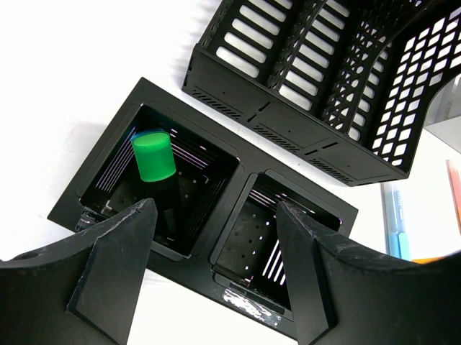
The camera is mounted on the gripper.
Quick check: width of the green cap, in centimeters?

Roughly 2.6 centimetres

which one is more distant the green cap or the organizer seen at [335, 79]

The organizer

